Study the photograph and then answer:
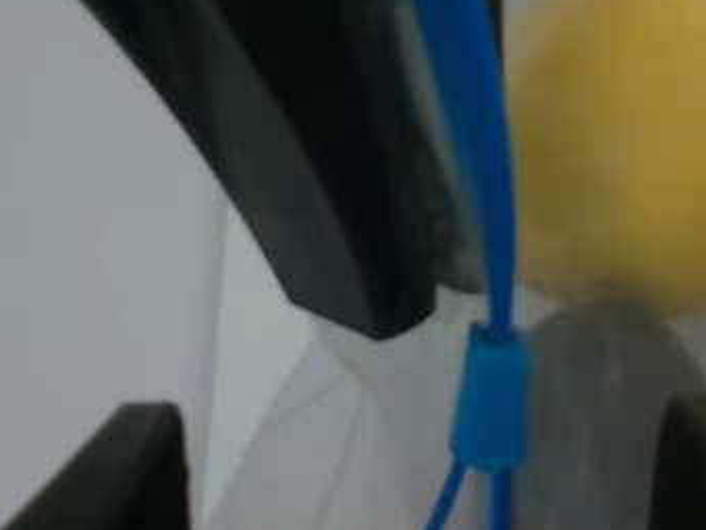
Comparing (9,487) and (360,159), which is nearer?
(360,159)

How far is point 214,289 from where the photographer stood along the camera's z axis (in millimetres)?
495

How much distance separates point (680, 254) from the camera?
7.74 inches

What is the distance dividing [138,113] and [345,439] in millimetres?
146

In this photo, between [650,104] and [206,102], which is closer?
[206,102]

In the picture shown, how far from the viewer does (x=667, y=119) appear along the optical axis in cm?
18.5

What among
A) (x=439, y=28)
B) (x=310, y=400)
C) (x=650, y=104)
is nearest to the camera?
(x=439, y=28)

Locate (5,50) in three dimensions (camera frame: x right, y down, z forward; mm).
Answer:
(-120, -74, 434)

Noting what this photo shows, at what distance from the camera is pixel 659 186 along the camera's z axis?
189mm

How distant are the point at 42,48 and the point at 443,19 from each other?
1.219 ft

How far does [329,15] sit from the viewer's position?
9.1 centimetres

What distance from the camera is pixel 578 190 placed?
19.7 cm

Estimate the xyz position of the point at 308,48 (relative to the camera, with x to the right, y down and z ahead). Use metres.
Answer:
(-0.003, -0.016, 0.091)

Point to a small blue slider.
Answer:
(486, 395)

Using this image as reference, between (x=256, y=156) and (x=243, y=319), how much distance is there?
1.227 feet

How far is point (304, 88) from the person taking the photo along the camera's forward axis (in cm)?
9.2

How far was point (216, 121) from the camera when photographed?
0.341 feet

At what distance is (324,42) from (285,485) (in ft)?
1.20
